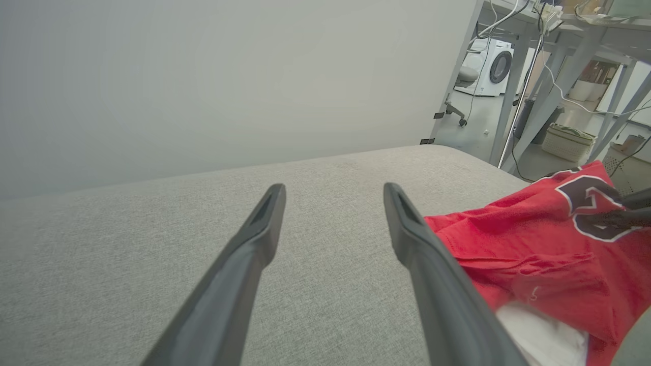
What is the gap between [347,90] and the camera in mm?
601

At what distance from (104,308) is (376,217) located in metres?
0.281

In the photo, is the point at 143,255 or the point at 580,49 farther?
the point at 580,49

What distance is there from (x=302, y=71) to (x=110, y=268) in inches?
17.77

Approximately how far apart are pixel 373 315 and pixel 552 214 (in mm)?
206

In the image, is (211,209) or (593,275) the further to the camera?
(211,209)

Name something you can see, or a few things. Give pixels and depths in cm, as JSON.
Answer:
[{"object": "garment", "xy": [513, 243], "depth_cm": 24.6}]

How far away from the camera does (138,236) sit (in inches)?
9.96

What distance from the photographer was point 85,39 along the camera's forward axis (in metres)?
0.338

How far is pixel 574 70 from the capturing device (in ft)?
2.554

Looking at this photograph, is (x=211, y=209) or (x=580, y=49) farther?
(x=580, y=49)

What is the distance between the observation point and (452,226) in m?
0.274

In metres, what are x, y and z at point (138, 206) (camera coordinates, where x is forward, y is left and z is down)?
(0.298, 0.229, 0.038)

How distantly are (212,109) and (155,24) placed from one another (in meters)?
0.153

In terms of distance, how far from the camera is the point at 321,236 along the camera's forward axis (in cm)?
28.2

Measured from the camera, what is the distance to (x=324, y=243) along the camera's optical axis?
0.273 m

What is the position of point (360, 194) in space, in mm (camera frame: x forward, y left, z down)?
(367, -53, 29)

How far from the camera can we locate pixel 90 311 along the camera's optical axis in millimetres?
183
